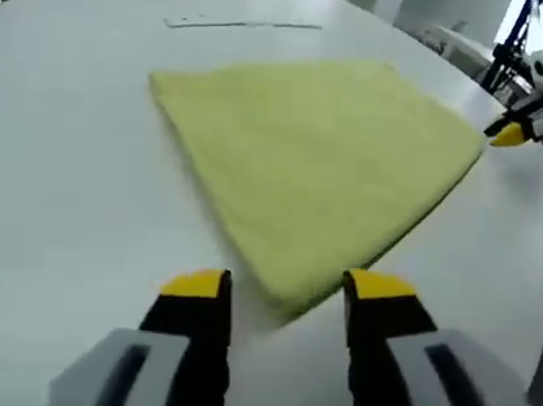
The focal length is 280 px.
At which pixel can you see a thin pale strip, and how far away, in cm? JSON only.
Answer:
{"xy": [240, 22], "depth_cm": 37.3}

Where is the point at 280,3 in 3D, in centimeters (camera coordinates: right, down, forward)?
(1.7, -46.8, 52.4)

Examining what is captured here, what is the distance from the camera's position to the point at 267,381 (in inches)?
4.32

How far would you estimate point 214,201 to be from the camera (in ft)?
0.532

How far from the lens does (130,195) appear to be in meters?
0.151

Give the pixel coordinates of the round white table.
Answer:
[12,177]

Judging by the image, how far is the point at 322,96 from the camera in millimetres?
265

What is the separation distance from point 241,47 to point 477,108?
1.537 ft

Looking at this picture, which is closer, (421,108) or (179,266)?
(179,266)

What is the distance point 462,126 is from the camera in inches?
12.84

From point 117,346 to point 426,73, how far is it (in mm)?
603

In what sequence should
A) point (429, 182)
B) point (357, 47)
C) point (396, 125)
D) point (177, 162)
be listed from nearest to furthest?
1. point (177, 162)
2. point (429, 182)
3. point (396, 125)
4. point (357, 47)

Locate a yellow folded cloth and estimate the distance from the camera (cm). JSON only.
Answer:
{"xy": [311, 145], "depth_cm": 21.2}

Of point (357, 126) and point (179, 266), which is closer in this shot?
point (179, 266)

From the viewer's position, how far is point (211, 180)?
17.1cm

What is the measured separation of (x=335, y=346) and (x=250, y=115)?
181mm

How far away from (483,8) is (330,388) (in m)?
5.266

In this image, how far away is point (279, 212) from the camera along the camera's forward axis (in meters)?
0.168

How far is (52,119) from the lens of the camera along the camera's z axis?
0.552ft

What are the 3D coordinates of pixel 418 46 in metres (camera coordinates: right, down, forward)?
(0.430, -0.440, 0.615)
